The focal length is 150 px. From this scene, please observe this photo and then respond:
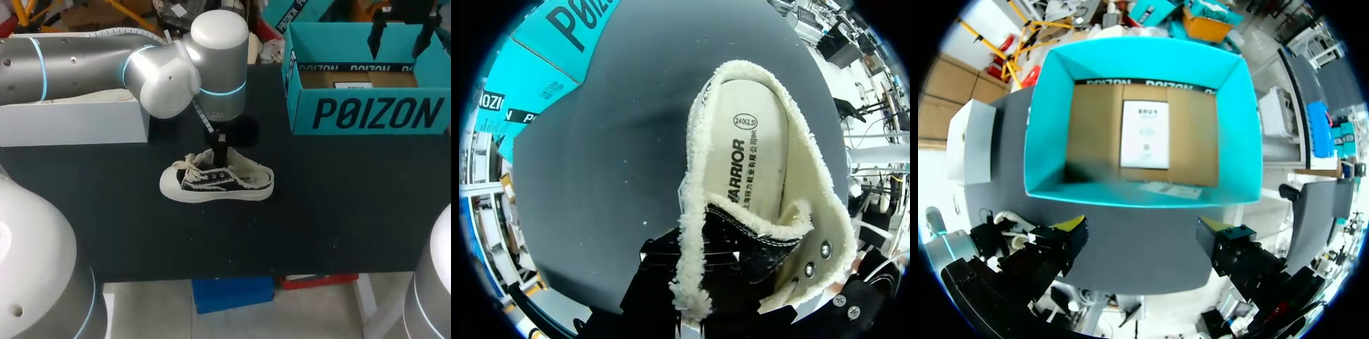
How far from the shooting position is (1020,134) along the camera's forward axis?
344 mm

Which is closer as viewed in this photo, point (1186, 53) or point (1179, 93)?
point (1186, 53)

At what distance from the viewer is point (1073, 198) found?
0.19m

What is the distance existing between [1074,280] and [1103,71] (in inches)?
24.16

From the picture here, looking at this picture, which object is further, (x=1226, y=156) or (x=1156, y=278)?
(x=1156, y=278)

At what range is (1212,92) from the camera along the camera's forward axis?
0.33 m

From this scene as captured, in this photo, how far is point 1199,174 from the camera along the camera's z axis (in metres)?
0.35

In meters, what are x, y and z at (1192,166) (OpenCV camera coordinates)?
(0.121, -0.002, 0.347)

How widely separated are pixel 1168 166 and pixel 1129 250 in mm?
244

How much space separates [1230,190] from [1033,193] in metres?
0.39

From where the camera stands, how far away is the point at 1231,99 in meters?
0.28

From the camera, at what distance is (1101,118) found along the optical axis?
1.132ft

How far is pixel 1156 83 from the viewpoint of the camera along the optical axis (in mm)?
329

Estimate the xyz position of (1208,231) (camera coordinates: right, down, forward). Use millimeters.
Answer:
(46, 46, 92)

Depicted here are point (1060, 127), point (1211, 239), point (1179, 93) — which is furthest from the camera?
point (1179, 93)

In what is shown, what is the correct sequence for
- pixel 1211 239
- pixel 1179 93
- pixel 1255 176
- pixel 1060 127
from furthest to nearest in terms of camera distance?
pixel 1179 93 > pixel 1060 127 > pixel 1255 176 > pixel 1211 239

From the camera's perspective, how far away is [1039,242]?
0.201ft

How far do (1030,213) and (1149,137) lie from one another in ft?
1.37

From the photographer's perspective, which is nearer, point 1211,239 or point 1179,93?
point 1211,239

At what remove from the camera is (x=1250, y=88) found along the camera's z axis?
0.663ft

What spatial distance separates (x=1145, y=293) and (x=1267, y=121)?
0.76 metres

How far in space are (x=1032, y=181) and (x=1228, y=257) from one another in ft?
0.92

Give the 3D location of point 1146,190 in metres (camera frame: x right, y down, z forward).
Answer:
(0.006, 0.042, 0.269)
